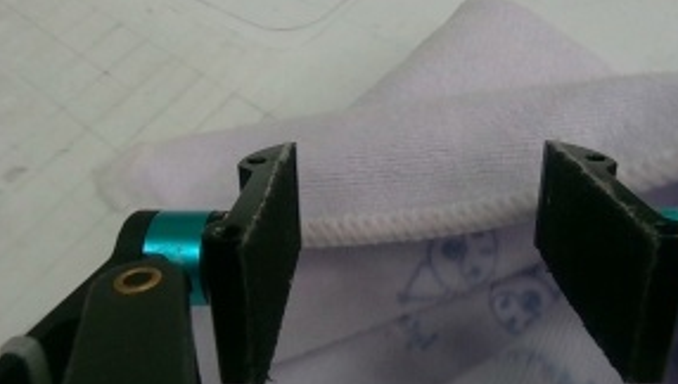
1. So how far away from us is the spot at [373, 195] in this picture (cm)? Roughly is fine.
15
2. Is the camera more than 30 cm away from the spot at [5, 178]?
no
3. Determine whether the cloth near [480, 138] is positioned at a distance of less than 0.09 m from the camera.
no
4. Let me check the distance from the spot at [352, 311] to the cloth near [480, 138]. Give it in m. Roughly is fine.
0.06
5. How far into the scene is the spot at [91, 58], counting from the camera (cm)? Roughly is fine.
23
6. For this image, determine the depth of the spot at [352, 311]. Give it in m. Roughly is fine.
0.16
